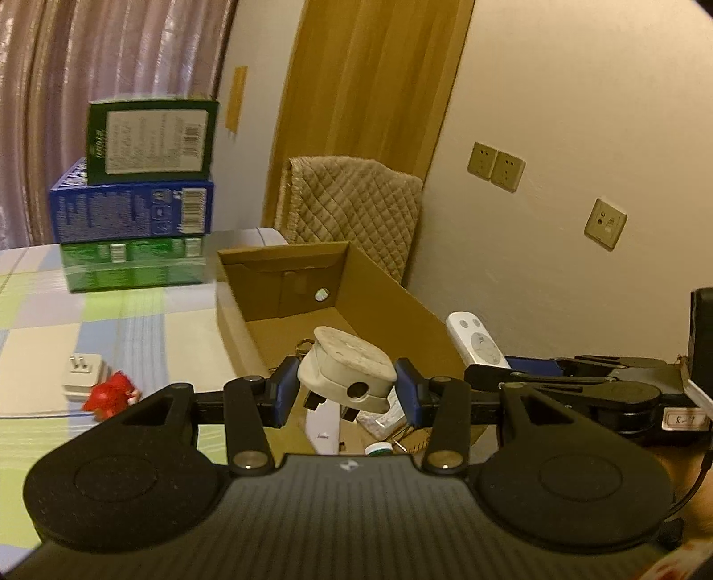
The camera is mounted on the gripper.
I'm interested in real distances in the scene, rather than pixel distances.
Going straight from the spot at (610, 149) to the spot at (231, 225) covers 1.098 m.
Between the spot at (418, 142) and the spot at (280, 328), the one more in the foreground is the spot at (280, 328).
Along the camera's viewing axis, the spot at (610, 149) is 0.518 m out.
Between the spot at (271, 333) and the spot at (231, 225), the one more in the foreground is the spot at (271, 333).
